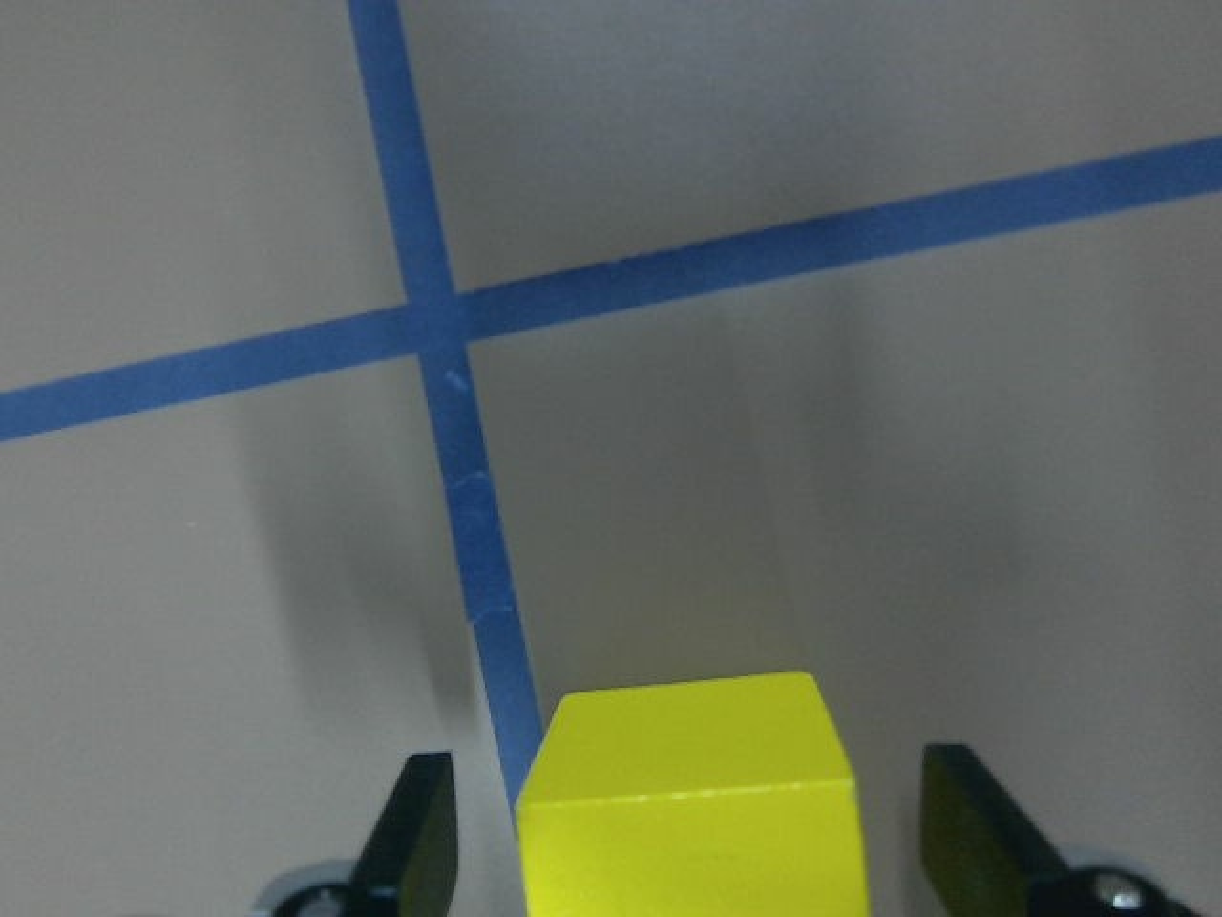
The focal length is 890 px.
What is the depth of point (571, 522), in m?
0.175
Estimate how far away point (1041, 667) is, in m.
0.171
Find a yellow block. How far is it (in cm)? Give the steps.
Location: (697, 797)
Opposite edges: (522, 794), (854, 794)
Size in the image = 854 − 522 = 332 px
True size ≈ 4.8 cm
Distance = focal length × true size ÷ size in the image = 890 × 4.8 ÷ 332 = 12.9 cm
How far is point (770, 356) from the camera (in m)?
0.170
